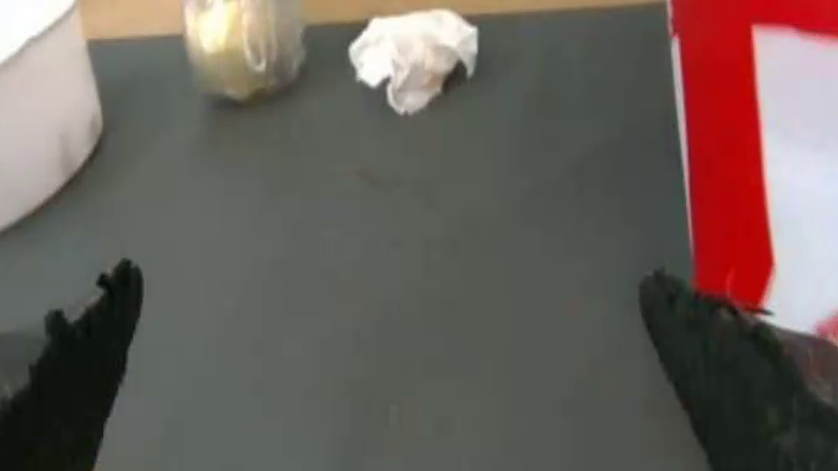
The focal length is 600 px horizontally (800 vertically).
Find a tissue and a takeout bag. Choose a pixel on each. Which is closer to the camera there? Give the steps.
Tissue: pixel (417, 57), depth ≈ 42.3 cm
Takeout bag: pixel (814, 87), depth ≈ 13.7 cm
Compare the depths: 13.7 < 42.3
Answer: takeout bag
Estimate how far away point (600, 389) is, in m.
0.258
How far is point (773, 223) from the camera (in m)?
0.155
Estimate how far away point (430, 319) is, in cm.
30.4
